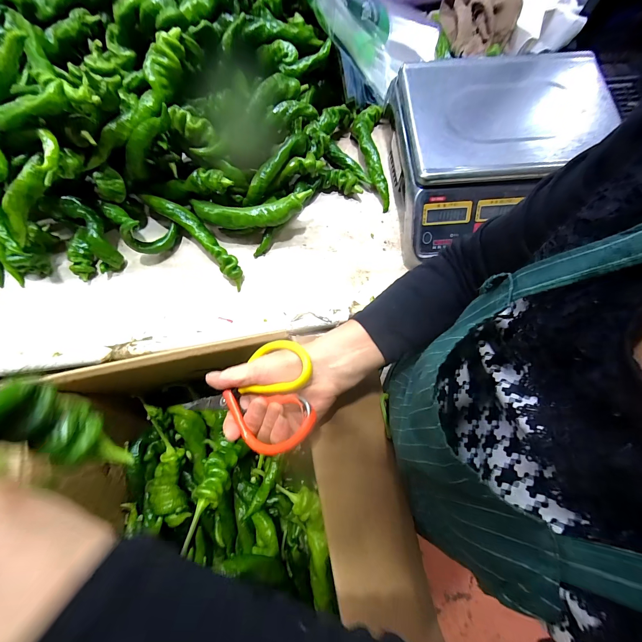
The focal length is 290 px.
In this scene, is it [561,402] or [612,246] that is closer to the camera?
[612,246]

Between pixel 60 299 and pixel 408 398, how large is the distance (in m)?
0.574

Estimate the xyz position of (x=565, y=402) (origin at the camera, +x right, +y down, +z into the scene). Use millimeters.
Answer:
(146, 49, 174)

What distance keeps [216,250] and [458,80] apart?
0.480m

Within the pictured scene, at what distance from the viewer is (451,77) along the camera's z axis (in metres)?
0.478

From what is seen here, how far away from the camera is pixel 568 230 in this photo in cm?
18.7

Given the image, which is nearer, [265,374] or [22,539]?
[22,539]

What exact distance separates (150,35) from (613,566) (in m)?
0.687

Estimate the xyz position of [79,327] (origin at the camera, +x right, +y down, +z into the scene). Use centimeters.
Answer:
(-38.7, 1.1, 46.9)

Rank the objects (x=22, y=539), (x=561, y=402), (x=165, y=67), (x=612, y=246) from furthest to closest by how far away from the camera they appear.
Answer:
(x=165, y=67) > (x=561, y=402) > (x=612, y=246) > (x=22, y=539)

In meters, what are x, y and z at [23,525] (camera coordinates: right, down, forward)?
(-0.127, 0.087, 0.125)

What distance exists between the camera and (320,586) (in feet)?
1.342

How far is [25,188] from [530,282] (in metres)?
0.610

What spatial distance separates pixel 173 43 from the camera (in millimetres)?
389

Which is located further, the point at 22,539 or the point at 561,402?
the point at 561,402

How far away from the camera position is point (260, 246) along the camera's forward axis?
0.510 metres

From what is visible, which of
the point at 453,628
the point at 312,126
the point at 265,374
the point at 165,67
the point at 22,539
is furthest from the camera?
the point at 453,628

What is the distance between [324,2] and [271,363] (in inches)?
24.11

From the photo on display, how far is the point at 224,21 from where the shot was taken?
439mm

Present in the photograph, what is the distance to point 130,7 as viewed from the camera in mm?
390

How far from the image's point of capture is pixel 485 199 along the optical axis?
1.472ft

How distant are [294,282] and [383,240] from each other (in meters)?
0.177

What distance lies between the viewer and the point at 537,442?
17.0 centimetres
